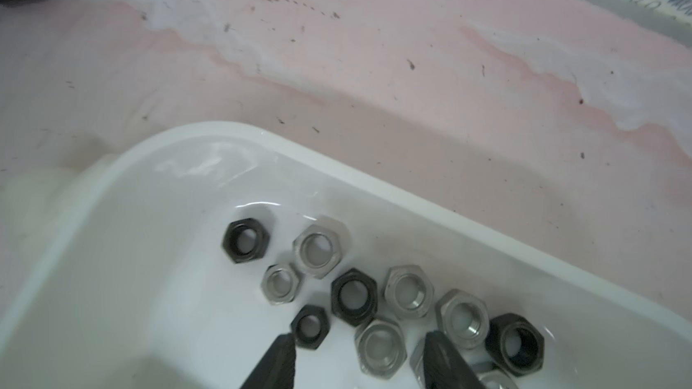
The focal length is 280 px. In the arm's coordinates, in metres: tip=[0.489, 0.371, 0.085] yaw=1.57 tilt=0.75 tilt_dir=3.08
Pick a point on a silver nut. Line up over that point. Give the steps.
Silver nut: at (408, 294)
Going straight down, the gripper lands at: (353, 327)
Gap right in the image ≈ 0.030 m
Gap up in the image ≈ 0.015 m
Image right, in the arm's axes = (cos(yaw), sin(yaw)) = (cos(1.57), sin(1.57)) = (0.001, 1.000)
Image up, in the arm's axes = (-sin(yaw), cos(yaw)) = (-1.000, 0.001)
Move = gap right · image right + gap up · image up = 0.030 · (0.001, 1.000) + 0.015 · (-1.000, 0.001) = (-0.015, 0.030) m
Target = tip + move = (0.489, 0.371) + (-0.015, 0.030) = (0.474, 0.401) m
Distance to move = √((-0.015)² + 0.030²) = 0.034 m
Lined up already (within 0.02 m)? 0.034 ≥ 0.02, so no
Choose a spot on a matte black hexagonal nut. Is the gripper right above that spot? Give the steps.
Matte black hexagonal nut: at (521, 364)
Going straight down, the gripper lands at: (353, 327)
Gap right in the image ≈ 0.083 m
Gap up in the image ≈ -0.016 m
Image right, in the arm's axes = (cos(yaw), sin(yaw)) = (cos(1.57), sin(1.57)) = (0.001, 1.000)
Image up, in the arm's axes = (-sin(yaw), cos(yaw)) = (-1.000, 0.001)
Move = gap right · image right + gap up · image up = 0.083 · (0.001, 1.000) + (-0.016) · (-1.000, 0.001) = (0.016, 0.083) m
Target = tip + move = (0.489, 0.371) + (0.016, 0.083) = (0.505, 0.454) m
Distance to move = √(0.016² + 0.083²) = 0.085 m
Lined up (within 0.02 m)? 0.085 ≥ 0.02, so no
